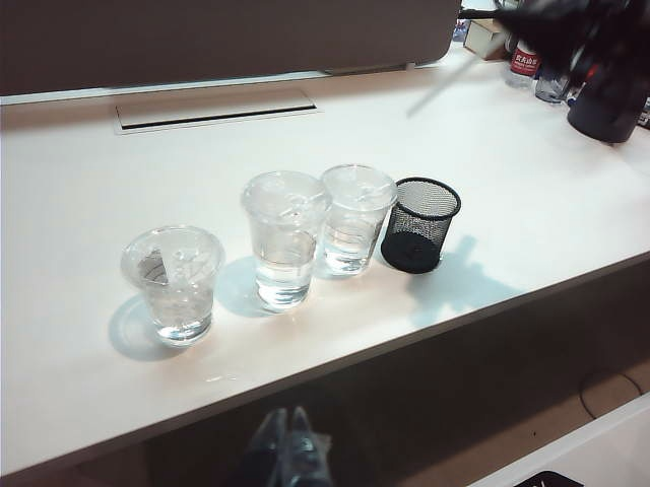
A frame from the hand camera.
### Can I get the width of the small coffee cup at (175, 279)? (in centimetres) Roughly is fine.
around 8 centimetres

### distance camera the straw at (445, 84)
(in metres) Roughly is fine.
around 1.12 metres

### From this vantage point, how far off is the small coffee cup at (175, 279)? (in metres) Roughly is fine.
around 0.45 metres

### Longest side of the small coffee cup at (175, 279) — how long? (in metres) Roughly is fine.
around 0.12 metres

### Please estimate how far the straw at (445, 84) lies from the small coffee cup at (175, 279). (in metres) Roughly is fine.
around 0.90 metres

